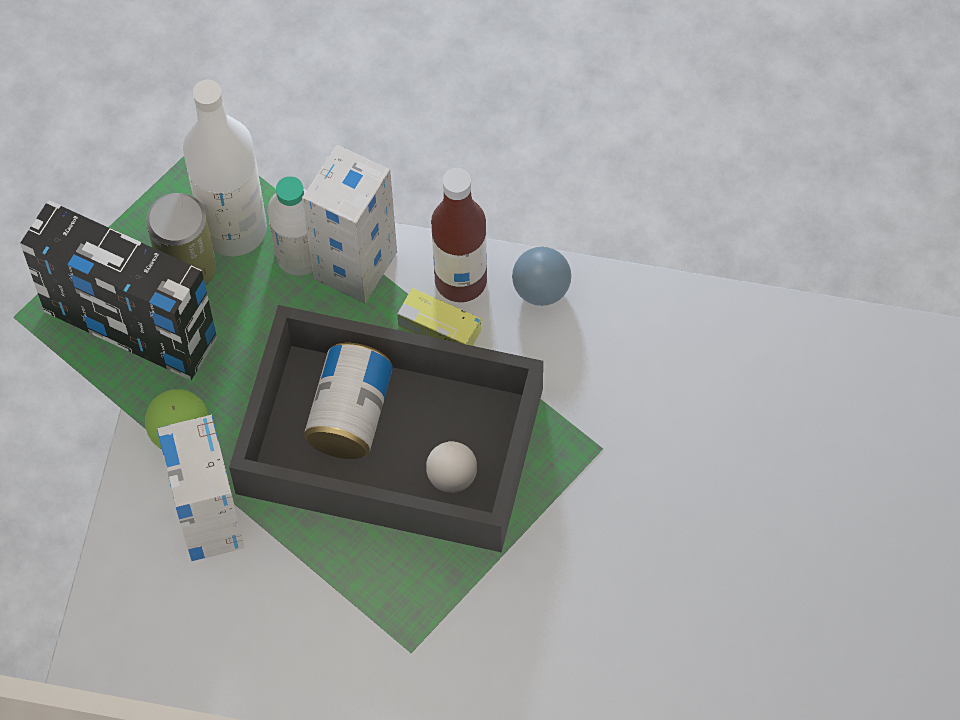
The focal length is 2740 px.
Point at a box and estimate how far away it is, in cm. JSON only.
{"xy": [120, 289], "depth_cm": 292.8}
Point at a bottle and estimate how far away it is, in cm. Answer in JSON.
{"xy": [224, 174], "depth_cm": 296.4}
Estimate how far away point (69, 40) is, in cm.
421.6
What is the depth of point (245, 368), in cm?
307.2
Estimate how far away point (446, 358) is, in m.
3.012
